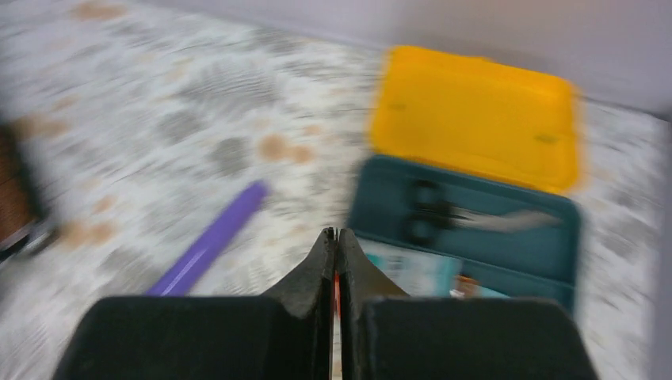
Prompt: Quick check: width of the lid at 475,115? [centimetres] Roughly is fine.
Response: 21 centimetres

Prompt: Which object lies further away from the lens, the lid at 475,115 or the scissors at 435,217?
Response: the lid

